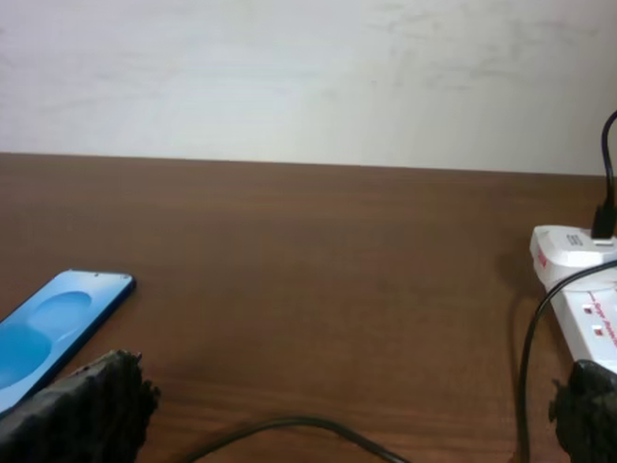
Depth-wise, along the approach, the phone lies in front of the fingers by 16.7 centimetres.
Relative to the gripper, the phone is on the left.
